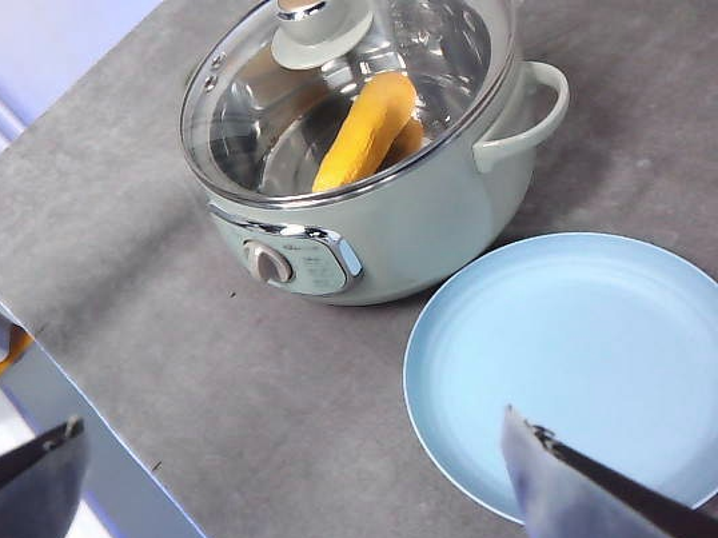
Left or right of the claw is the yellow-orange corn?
Right.

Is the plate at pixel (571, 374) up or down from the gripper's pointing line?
Down.

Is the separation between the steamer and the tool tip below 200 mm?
No.

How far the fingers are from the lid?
422 mm.

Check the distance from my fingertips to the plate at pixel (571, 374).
303 mm.

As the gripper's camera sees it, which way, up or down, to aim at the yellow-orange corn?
Up.

